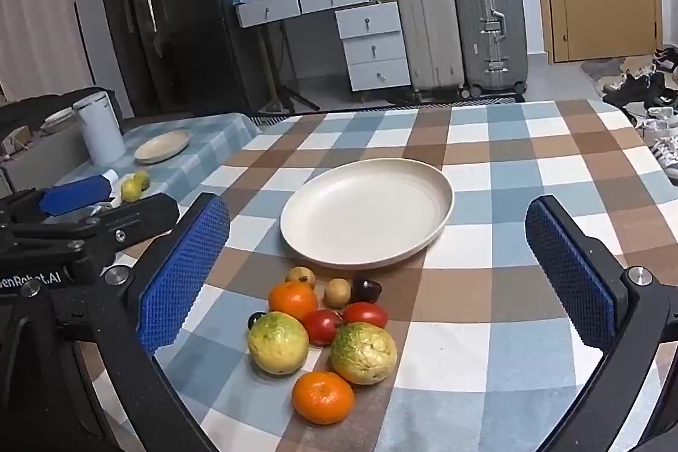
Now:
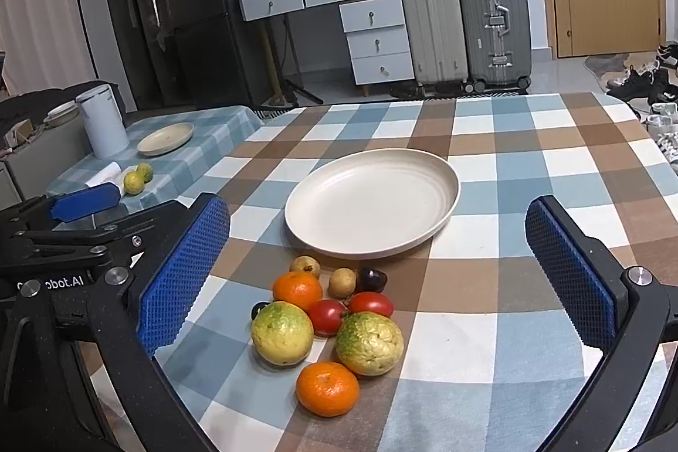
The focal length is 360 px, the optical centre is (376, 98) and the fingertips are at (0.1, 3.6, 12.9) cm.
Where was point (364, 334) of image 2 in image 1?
[358, 345]
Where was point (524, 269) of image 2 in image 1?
[517, 278]
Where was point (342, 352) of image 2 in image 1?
[337, 361]
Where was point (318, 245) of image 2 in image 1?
[313, 256]
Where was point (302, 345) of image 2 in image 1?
[298, 354]
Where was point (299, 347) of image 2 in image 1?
[295, 357]
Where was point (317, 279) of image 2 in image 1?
[312, 289]
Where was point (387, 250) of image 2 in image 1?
[382, 260]
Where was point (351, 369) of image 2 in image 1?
[346, 378]
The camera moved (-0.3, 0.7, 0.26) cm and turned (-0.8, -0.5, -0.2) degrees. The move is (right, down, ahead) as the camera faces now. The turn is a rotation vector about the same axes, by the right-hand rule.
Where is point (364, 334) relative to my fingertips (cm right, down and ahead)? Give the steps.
In image 1: (358, 345)
Lens distortion: too large to triangulate
Estimated depth: about 20.7 cm
Right of the camera: about -0.9 cm
Down from the camera: about 16.2 cm
Offset = (right, down, depth) - fingertips = (-0.9, 16.2, 20.7) - (0.1, 3.6, 12.9) = (-1.0, 12.6, 7.8) cm
Between the fingers? no
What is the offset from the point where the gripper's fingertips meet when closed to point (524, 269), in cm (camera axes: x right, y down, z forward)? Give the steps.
In image 1: (517, 278)
Lens distortion: too large to triangulate
Estimated depth: about 28.1 cm
Right of the camera: about 13.4 cm
Down from the camera: about 15.6 cm
Offset = (right, down, depth) - fingertips = (13.4, 15.6, 28.1) - (0.1, 3.6, 12.9) = (13.3, 12.0, 15.2) cm
Between the fingers? no
